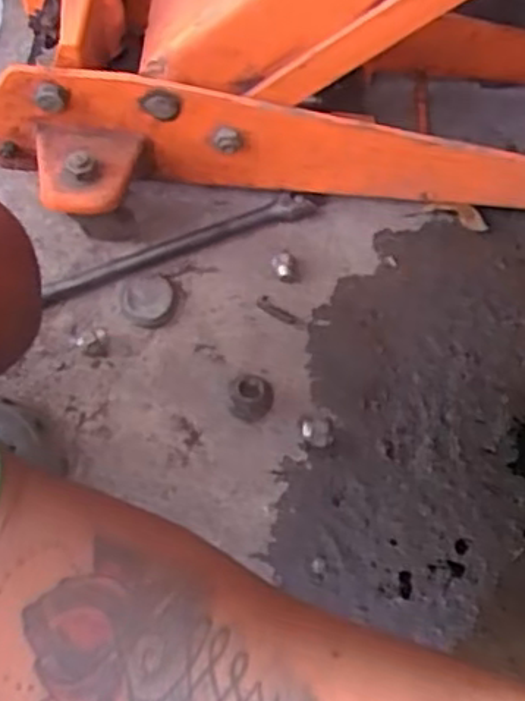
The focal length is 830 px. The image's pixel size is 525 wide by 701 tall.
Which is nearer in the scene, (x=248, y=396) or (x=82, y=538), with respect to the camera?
(x=82, y=538)

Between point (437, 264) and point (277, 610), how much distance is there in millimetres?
581

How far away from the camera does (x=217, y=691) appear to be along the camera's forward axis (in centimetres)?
25.3

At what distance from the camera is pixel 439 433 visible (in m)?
0.733

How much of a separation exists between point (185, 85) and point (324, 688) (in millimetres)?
560

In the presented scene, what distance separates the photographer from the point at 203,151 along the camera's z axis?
74.9 cm

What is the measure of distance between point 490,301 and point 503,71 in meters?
0.265

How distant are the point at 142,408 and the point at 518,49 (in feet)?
1.730

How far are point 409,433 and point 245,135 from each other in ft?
0.975

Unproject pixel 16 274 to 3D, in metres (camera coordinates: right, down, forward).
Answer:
(-0.102, -0.032, 0.346)

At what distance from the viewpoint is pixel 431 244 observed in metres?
0.814

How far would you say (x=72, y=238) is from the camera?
79.8cm

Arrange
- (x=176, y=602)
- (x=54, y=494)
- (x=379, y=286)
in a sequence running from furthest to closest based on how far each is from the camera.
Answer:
(x=379, y=286), (x=54, y=494), (x=176, y=602)

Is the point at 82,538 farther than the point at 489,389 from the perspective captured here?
No

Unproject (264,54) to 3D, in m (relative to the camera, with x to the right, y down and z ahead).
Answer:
(0.002, -0.246, 0.676)

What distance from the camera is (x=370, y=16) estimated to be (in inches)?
24.92

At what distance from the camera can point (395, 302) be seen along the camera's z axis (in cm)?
78.4

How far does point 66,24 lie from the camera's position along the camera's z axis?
0.699 metres

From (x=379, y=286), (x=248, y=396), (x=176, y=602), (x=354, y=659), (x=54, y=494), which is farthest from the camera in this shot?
(x=379, y=286)

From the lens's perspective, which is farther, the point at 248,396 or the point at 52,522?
the point at 248,396

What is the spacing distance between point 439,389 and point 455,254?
0.145 m

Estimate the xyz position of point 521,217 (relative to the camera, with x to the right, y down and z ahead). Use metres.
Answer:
(0.257, -0.132, 0.820)

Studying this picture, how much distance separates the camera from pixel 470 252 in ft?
2.668
